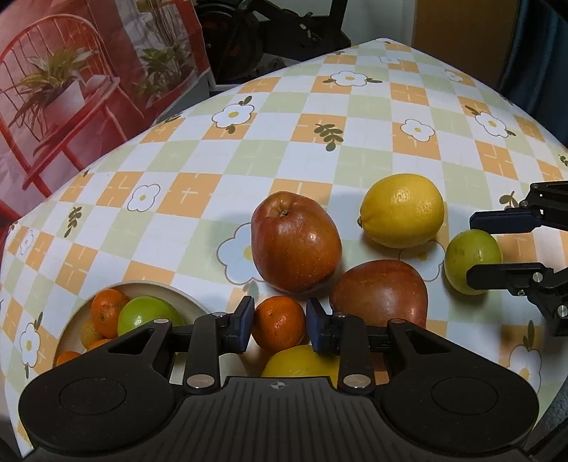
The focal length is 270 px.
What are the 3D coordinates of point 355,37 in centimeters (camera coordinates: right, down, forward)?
(39.8, -104.4, 102.7)

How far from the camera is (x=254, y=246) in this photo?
6.73 inches

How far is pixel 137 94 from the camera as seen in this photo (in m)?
0.726

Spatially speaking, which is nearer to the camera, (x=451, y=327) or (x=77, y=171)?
(x=451, y=327)

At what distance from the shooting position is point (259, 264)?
169mm

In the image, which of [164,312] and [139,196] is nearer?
[164,312]

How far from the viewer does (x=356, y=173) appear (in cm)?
23.9

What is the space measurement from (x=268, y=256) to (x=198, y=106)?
0.300 metres

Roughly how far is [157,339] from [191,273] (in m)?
0.134

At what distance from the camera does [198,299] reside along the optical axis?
20.0cm

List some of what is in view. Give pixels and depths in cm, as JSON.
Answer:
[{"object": "dimpled orange mandarin", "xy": [280, 322], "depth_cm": 15.1}]

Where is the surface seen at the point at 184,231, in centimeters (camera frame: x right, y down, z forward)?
(-8.7, -0.9, 23.3)

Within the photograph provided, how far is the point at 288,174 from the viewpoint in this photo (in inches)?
9.81

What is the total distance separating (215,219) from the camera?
0.235m

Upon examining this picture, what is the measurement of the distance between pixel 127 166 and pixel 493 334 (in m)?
0.435

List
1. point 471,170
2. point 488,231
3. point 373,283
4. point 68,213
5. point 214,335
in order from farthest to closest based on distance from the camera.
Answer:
point 68,213 → point 471,170 → point 488,231 → point 373,283 → point 214,335

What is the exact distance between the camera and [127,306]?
0.152 metres

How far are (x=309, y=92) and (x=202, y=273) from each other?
27.3 centimetres
